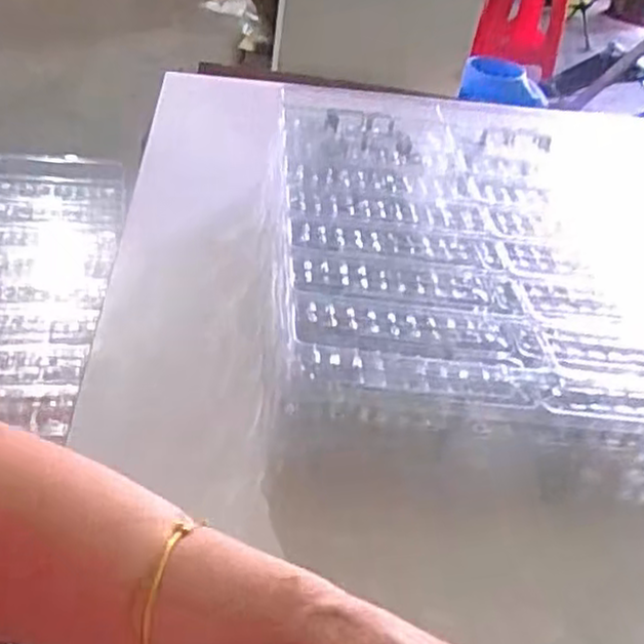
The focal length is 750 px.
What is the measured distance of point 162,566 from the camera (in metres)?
0.34

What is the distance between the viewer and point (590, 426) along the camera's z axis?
52.8 centimetres

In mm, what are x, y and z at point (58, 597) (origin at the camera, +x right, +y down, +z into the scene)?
(-120, 124, 348)

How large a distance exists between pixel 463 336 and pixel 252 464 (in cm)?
17.2

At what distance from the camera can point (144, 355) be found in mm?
615

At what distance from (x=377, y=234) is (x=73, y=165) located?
499 millimetres

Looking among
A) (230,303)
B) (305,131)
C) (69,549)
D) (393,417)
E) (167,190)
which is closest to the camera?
(69,549)

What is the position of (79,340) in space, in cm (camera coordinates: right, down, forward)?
(-24.7, 1.9, 74.9)

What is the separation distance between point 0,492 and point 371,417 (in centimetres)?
25.1

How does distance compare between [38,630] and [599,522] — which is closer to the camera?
[38,630]

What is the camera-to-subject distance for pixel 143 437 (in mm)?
547

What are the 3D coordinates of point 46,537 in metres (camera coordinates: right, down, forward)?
(-0.126, 0.097, 0.345)

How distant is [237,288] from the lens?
0.68 meters

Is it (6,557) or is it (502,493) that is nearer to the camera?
(6,557)

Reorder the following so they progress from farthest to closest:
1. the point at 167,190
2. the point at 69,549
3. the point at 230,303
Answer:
the point at 167,190 > the point at 230,303 > the point at 69,549

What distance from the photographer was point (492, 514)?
55.2cm

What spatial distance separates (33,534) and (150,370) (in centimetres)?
26.2

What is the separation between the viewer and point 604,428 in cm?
52.8

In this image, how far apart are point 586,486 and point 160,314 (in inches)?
14.12

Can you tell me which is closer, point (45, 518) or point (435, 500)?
point (45, 518)

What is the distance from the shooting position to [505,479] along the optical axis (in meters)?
0.55

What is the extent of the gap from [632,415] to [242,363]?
0.28 meters

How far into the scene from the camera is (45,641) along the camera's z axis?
1.178 feet
